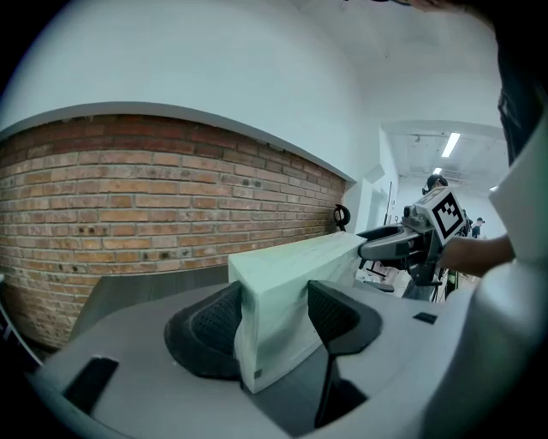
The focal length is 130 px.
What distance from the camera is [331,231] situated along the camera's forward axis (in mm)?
1294

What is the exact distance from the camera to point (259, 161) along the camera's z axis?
2.186 ft

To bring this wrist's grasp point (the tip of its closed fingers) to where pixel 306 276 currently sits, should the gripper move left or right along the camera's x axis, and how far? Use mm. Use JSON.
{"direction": "right", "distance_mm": 18}

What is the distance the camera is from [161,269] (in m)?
0.45

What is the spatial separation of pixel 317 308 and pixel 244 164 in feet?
2.17

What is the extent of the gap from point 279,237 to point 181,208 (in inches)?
23.37

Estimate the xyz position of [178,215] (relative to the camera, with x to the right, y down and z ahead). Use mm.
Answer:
(-415, -7, 480)

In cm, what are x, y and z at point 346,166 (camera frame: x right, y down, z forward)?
(61.1, -43.4, 98.6)

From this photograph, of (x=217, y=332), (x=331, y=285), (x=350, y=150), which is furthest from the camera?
(x=350, y=150)

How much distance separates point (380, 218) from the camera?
7.531 ft

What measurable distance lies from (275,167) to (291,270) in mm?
721

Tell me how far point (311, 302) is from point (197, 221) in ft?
1.93

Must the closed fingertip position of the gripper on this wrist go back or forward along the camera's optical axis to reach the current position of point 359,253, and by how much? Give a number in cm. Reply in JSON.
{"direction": "forward", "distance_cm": 4.4}

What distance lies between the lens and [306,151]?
0.68 metres

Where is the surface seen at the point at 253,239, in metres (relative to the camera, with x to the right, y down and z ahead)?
(-0.128, 0.130, 0.735)

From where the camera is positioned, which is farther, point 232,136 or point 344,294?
point 232,136

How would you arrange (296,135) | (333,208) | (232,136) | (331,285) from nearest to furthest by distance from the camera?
(331,285) < (232,136) < (296,135) < (333,208)

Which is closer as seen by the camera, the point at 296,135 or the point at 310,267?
the point at 310,267

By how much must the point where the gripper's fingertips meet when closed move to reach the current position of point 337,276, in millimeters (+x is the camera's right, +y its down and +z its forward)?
(61, 12, 17)

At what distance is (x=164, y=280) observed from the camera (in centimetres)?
41.9

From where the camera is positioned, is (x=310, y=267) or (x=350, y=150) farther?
(x=350, y=150)

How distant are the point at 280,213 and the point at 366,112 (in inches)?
61.13

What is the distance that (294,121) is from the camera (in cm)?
58.5

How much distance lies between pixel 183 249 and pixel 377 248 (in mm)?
677

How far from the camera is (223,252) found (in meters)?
0.64

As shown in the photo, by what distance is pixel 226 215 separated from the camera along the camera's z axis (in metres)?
0.62

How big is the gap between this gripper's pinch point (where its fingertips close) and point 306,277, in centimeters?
2.1
